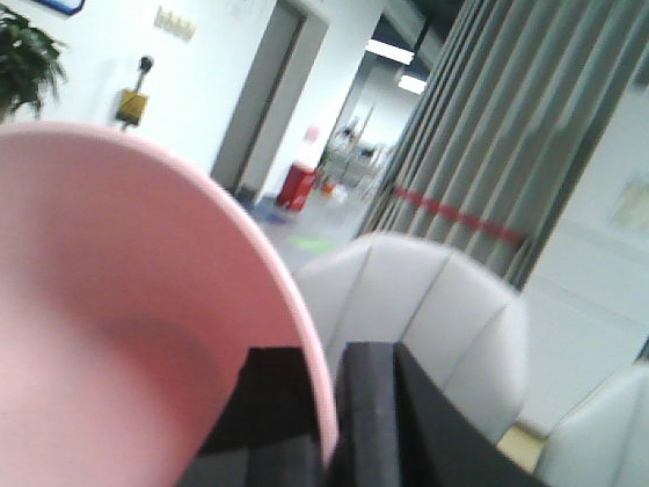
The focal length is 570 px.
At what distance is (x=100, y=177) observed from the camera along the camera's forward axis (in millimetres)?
124

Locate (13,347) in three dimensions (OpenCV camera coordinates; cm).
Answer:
(-8.2, 2.7, 15.1)

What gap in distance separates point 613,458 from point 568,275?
6.559 ft

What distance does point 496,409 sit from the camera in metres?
0.964

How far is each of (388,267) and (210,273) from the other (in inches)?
41.07

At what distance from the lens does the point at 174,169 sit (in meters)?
0.112

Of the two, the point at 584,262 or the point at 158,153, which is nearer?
the point at 158,153

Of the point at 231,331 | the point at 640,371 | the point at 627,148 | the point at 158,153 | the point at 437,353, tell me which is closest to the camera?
the point at 158,153

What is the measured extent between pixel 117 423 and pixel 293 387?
0.080 meters

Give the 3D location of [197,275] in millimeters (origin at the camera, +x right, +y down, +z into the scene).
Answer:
(-31, 8, 139)

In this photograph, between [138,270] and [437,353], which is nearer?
[138,270]

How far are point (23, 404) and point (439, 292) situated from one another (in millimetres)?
1044

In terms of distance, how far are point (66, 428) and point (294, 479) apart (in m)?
0.100

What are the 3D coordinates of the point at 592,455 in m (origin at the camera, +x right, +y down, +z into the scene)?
(0.416, 0.328, 0.907)

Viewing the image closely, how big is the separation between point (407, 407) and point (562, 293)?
2940 millimetres

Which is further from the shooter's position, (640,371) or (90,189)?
(640,371)

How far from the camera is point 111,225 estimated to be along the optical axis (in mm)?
136

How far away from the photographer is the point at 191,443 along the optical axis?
150 millimetres

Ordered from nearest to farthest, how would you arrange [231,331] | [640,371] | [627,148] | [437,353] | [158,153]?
[158,153] < [231,331] < [640,371] < [437,353] < [627,148]

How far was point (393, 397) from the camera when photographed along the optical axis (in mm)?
98

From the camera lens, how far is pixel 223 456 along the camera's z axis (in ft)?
0.263

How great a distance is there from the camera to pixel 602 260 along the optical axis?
2709mm

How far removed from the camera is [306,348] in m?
0.100
